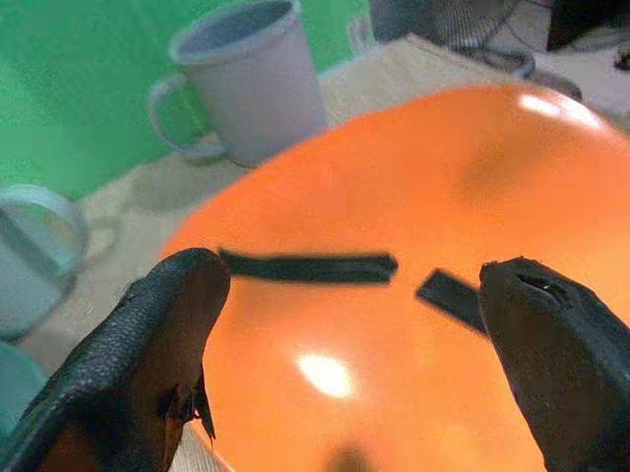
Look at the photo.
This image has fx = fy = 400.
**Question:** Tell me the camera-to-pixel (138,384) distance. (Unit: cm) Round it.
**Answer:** 6 cm

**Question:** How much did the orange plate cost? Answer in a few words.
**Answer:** Can't tell from the photo.

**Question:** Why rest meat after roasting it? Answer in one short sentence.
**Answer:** Resting helps the meat keep its juices when it is cut.

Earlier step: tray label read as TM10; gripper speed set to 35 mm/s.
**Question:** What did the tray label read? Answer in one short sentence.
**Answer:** The tray label read TM10.

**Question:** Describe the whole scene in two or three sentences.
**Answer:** A large, shiny orange plate fills much of the view, with two dark strip-like pieces on it and black gripper fingers reaching in from the bottom corners. Greyish mugs stand on a light brown surface to the left, in front of a bright green background. A dark mesh object is partly visible at the top right.

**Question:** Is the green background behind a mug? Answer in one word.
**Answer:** Yes

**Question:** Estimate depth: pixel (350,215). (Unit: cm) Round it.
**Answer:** 22 cm

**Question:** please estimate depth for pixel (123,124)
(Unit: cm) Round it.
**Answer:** 30 cm

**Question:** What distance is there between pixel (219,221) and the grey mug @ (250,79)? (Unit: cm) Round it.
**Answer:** 8 cm

